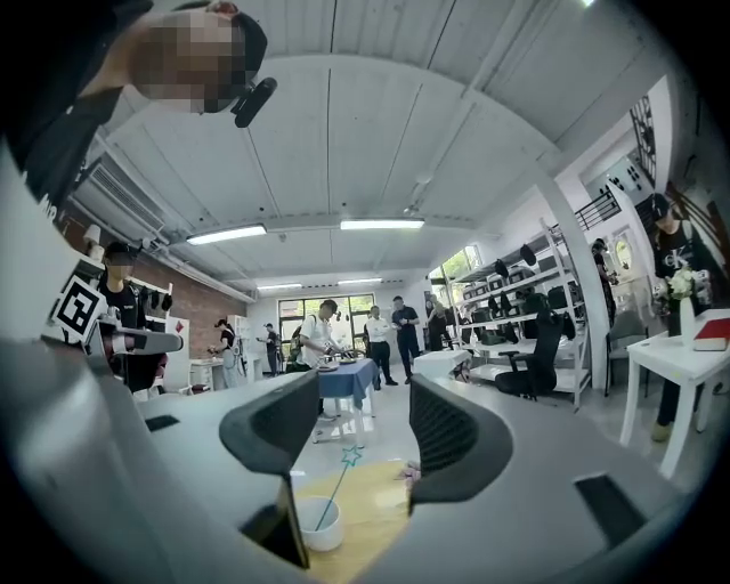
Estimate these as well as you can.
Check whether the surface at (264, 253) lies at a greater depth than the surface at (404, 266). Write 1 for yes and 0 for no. 0
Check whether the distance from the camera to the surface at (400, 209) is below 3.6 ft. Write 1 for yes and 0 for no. 0
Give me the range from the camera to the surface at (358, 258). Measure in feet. about 13.3 ft
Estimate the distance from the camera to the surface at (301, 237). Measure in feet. about 9.6 ft
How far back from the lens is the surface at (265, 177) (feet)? about 5.3 ft
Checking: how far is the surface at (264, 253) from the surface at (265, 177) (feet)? about 6.6 ft
